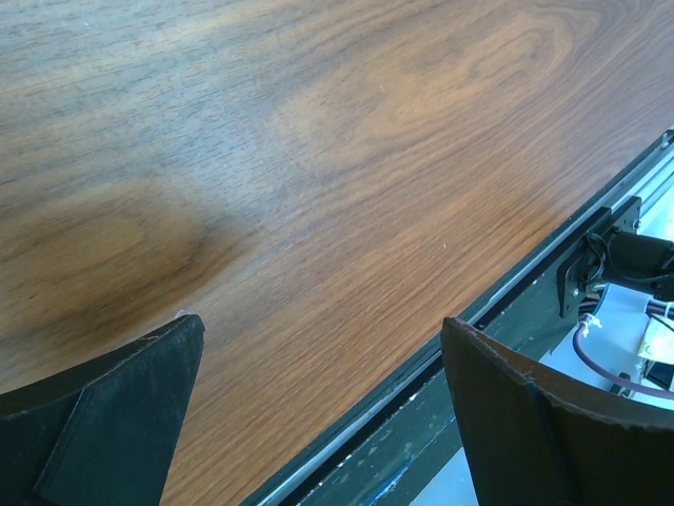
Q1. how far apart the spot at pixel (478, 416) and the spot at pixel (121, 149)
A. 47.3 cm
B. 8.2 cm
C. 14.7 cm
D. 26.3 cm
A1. C

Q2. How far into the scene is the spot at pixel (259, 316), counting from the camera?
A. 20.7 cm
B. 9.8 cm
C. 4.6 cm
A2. A

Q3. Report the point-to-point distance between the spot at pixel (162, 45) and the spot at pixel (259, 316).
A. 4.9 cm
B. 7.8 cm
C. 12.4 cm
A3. C

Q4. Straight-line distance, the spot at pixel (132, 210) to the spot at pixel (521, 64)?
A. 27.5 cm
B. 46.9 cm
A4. A

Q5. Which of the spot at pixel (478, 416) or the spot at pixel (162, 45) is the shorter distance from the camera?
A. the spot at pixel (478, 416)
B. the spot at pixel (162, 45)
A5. A

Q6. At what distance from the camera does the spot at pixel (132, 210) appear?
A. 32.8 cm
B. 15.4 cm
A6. B

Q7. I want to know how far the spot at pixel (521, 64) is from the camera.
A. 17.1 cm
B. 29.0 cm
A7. B

